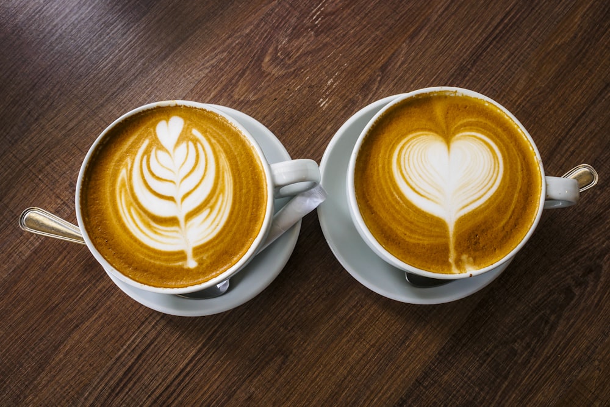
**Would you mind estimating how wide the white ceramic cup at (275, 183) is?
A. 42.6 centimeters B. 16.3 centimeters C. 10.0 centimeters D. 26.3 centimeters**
C.

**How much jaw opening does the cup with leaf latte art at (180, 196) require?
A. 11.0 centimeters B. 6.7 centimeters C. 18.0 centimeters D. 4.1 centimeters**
A.

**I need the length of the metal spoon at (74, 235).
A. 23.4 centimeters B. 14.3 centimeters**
B.

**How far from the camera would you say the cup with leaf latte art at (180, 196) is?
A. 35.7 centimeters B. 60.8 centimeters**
A.

